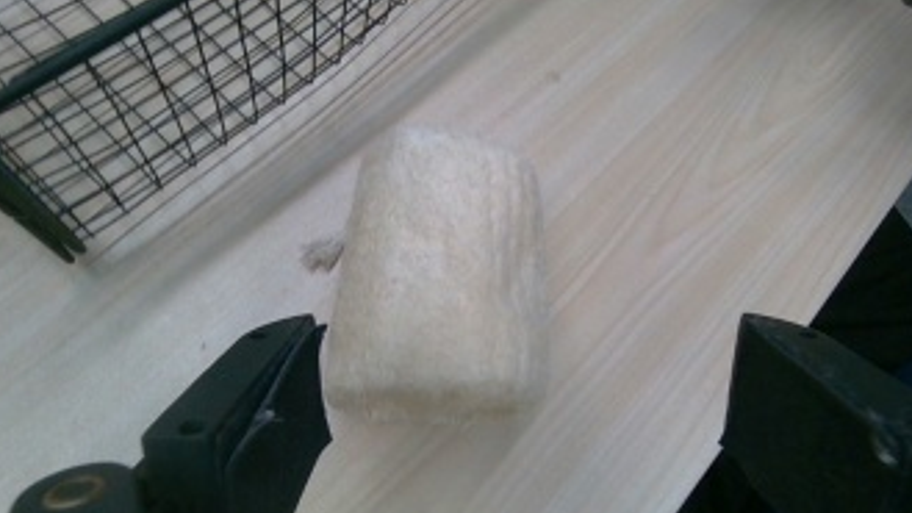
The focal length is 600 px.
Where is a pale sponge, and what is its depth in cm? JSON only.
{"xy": [436, 323], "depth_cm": 15.3}
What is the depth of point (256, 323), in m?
0.203
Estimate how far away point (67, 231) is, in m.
0.173
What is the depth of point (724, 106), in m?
0.270
